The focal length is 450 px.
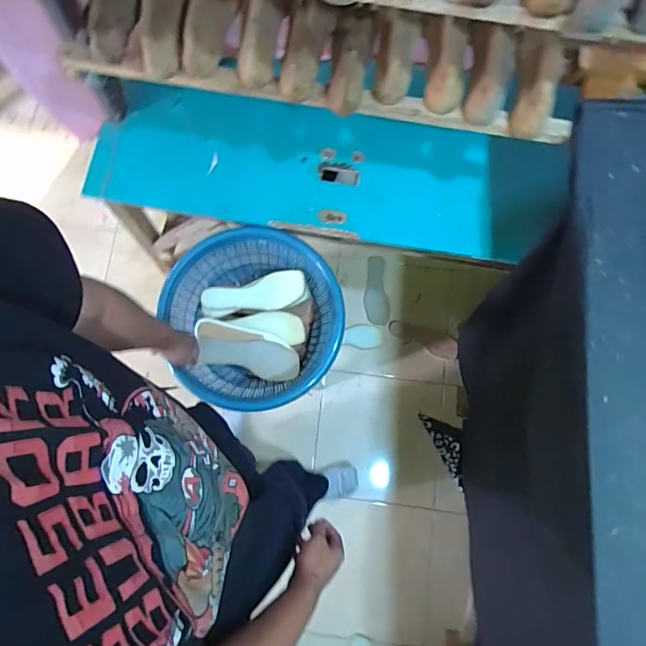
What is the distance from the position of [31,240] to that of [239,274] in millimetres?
725

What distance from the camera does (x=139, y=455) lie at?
34.4 centimetres

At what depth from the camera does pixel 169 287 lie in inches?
39.53

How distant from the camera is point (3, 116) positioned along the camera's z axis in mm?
1753

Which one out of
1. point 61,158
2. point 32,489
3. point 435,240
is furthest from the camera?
point 61,158

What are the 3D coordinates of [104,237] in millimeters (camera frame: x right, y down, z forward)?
(-803, -315, 1640)

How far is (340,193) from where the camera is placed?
100.4cm

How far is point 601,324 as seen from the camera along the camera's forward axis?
65.2 centimetres

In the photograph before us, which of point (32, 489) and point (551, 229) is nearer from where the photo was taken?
point (32, 489)

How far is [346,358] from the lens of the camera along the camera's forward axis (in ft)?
5.108

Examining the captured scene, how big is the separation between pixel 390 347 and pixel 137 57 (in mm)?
1112

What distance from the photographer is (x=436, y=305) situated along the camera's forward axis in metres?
1.703

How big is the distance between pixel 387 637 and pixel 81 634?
4.775 ft

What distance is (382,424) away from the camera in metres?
1.528

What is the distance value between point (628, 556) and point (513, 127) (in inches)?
25.72

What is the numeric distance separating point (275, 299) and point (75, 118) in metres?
0.601

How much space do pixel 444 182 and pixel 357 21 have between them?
376mm

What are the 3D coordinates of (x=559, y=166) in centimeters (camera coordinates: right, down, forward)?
(50.4, -33.3, 95.0)

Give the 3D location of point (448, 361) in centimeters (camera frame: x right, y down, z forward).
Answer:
(43.2, 13.2, 153.9)

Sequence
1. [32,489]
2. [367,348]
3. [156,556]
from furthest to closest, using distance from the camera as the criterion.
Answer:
[367,348]
[156,556]
[32,489]

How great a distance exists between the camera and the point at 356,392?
155.4cm

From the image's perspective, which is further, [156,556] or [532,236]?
[532,236]

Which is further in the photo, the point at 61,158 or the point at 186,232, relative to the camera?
the point at 61,158
